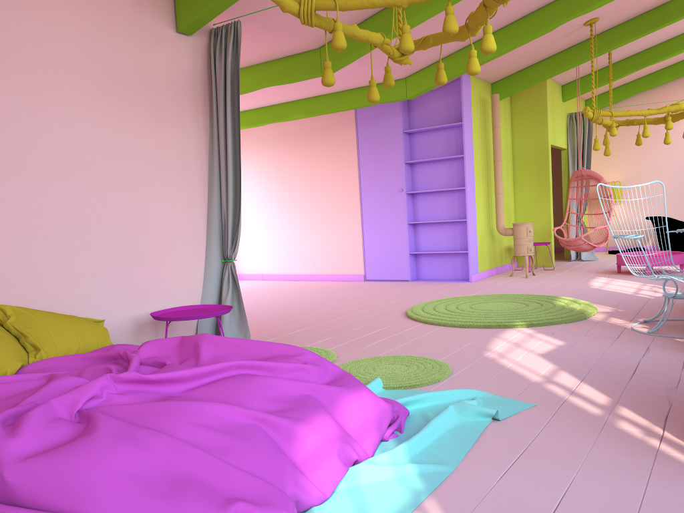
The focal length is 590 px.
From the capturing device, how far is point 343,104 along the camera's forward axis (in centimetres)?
875

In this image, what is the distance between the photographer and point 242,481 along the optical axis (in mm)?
1940

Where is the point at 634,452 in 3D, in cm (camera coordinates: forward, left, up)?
(252, -124, -81)

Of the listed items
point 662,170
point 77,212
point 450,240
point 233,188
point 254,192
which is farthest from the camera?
point 662,170

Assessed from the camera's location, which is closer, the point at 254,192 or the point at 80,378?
the point at 80,378

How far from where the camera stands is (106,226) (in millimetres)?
4294

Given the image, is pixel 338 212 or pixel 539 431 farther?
pixel 338 212

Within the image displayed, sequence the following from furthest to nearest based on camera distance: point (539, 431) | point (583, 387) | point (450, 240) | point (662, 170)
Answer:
point (662, 170)
point (450, 240)
point (583, 387)
point (539, 431)

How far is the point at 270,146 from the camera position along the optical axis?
418 inches

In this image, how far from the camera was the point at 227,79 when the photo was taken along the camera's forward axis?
4.93 meters

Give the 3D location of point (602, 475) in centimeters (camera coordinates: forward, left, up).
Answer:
(232, -102, -83)

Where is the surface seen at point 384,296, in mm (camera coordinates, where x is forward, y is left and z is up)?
(7859, -563, -437)

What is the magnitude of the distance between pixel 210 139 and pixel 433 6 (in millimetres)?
2545

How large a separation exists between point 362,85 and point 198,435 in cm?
711

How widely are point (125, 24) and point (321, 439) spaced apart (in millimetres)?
3606

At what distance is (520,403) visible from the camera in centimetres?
322

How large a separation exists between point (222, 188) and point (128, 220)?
2.98ft

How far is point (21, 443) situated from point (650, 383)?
324cm

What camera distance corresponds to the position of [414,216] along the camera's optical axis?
9431mm

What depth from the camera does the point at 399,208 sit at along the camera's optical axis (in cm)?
928

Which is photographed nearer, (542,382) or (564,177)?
(542,382)

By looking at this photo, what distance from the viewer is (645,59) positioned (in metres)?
10.1

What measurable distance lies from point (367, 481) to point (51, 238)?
278 centimetres
